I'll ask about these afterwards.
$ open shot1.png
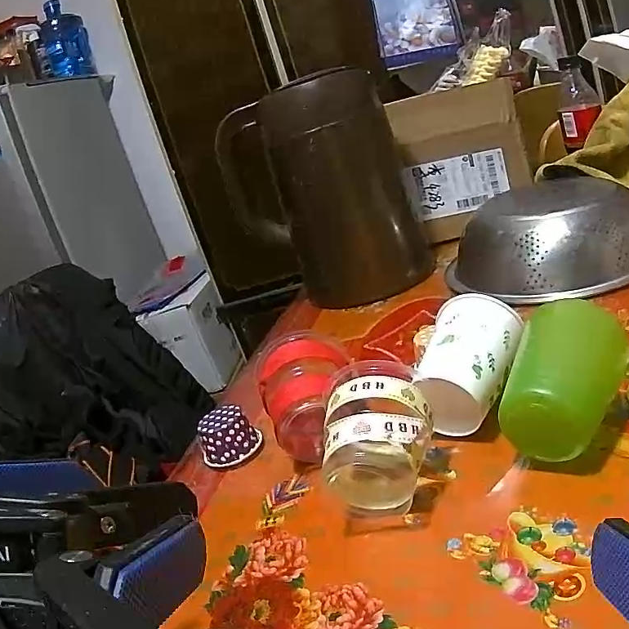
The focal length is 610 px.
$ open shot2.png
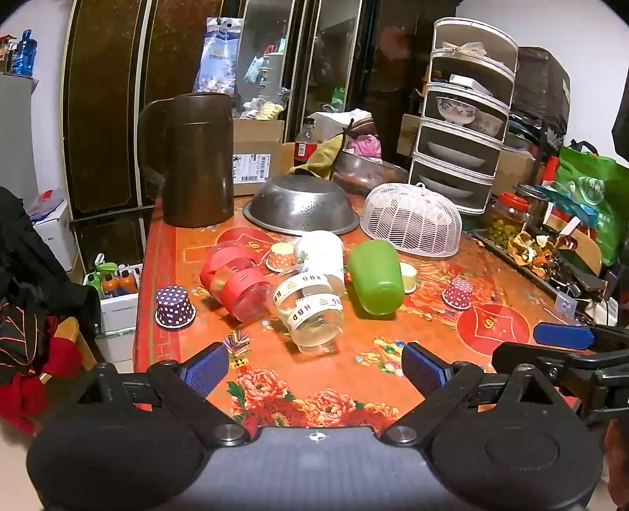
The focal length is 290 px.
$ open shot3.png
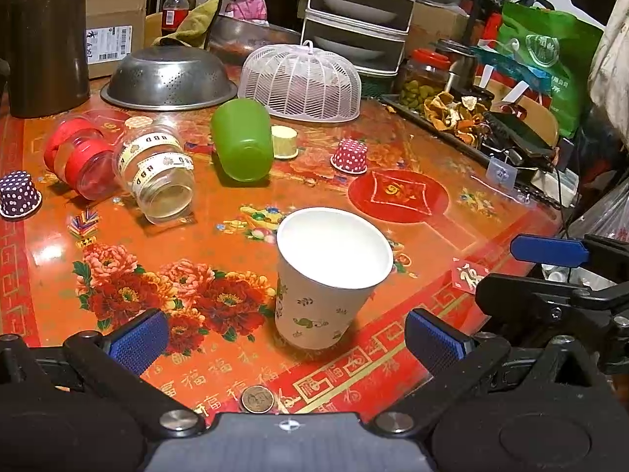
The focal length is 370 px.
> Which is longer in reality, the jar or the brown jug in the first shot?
brown jug
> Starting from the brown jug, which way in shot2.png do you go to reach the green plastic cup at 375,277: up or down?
down
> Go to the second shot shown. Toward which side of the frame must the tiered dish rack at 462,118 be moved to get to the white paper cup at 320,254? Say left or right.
left
